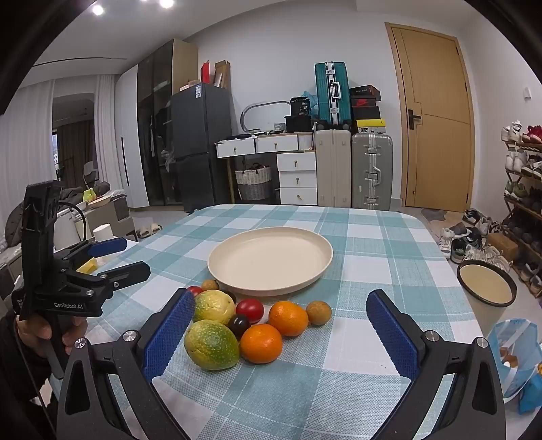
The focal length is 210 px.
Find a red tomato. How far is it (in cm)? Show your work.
Location: (251, 307)
Opposite edges: (240, 301), (262, 317)
Size in pixels = sqrt((262 - 240)**2 + (317 - 301)**2) = 27 px
True size ~ 3.0 cm
Depth = focal length * true size / size in pixels = 210 * 3.0 / 27 = 23.3 cm
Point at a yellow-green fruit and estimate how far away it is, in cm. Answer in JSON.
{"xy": [213, 304], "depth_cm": 19.4}
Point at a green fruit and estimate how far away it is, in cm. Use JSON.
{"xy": [211, 344], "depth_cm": 14.8}
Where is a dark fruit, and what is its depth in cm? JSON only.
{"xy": [240, 323], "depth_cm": 19.2}
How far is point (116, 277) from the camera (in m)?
0.13
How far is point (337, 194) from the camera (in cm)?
202.5
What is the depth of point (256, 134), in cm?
217.2
